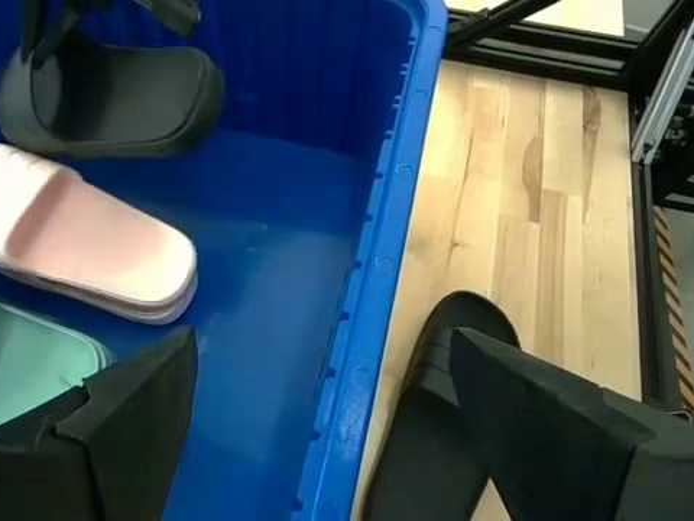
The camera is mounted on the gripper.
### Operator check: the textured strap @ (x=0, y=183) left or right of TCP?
Left!

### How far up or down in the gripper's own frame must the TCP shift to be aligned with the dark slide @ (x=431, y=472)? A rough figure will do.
Down by 0.22 m.

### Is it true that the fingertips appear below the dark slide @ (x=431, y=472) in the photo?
No.

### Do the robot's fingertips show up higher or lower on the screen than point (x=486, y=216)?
Lower.

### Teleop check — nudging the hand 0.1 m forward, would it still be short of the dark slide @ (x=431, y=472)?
yes

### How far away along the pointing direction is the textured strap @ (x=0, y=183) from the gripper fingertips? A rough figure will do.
Approx. 0.28 m.

